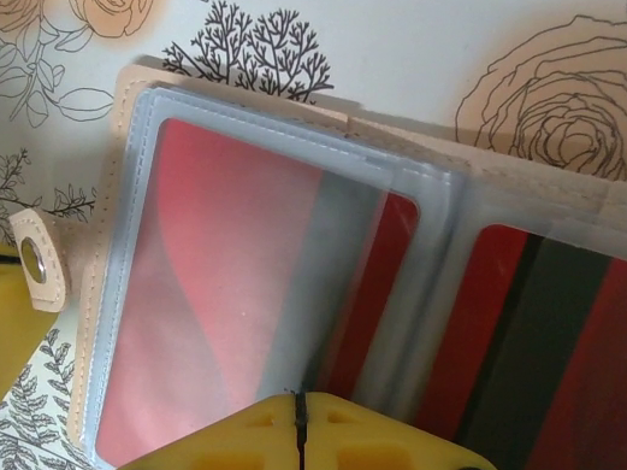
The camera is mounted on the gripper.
How far back from pixel 389,422 is pixel 54,94 along the optical axis in cm? Digits only.
Answer:
4.5
How far back from pixel 503,404 is pixel 189,289 along the optical axis in cm? Digits only.
Answer:
2.2
Depth reading at pixel 569,360 in cm? Digits only.
Answer:
7.6
Range to pixel 294,334 in cm? Digits only.
Answer:
9.4
How far into the scene is pixel 447,46, counting from the camera in cm? Digits only.
Answer:
8.2
If I drew a straight line from pixel 54,94 to pixel 389,422, how long would it be in cm? Digits only.
Answer:
11.5
